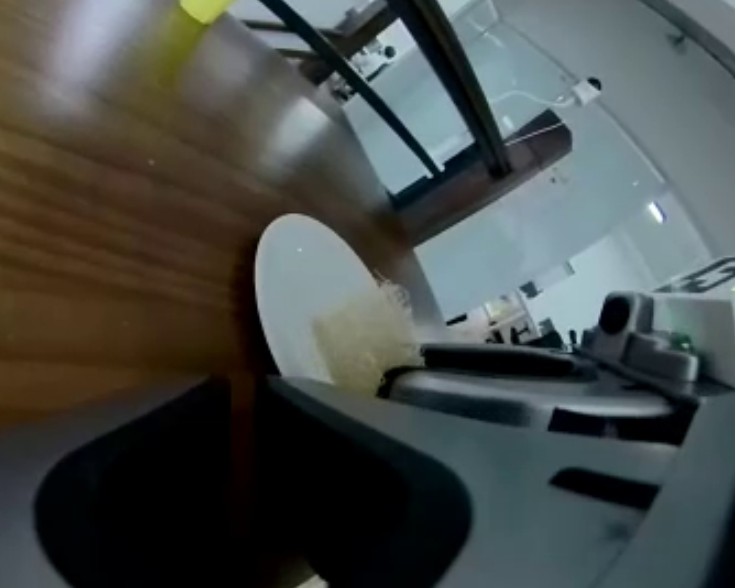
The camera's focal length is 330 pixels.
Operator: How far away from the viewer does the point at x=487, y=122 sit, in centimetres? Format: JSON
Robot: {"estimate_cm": 96.1}
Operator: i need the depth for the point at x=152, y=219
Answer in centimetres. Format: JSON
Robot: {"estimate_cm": 13.3}
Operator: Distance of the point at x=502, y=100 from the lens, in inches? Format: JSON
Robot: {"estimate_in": 133.4}
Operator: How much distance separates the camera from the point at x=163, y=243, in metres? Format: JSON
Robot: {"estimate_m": 0.136}
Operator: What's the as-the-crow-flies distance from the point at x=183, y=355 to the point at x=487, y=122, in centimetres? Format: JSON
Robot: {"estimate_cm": 108.7}
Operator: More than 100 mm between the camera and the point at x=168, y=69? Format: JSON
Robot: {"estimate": true}
